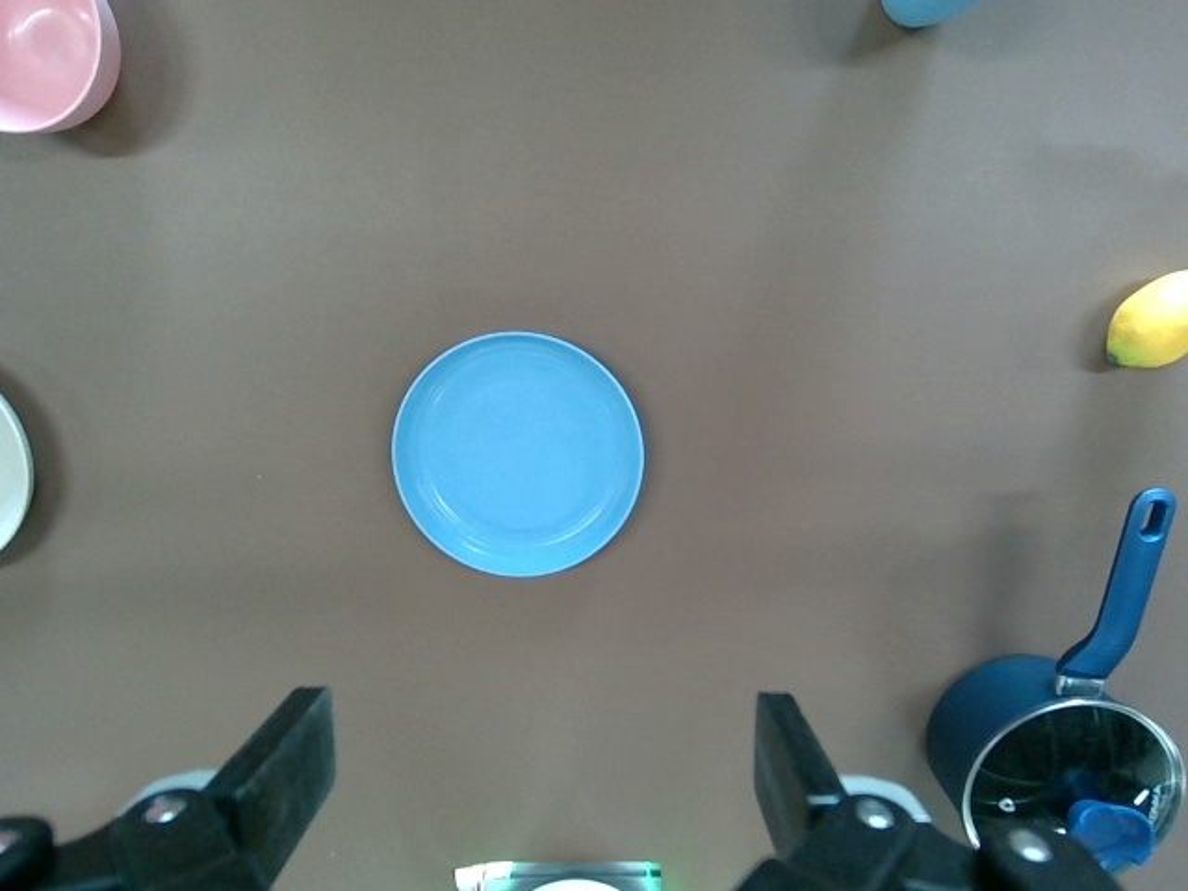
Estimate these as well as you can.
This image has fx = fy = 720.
Does the lemon lie within pixel columns width / 2 to width? -> Yes.
If the robot turns its camera a little to the right, does the lemon move toward the middle of the view? -> Yes.
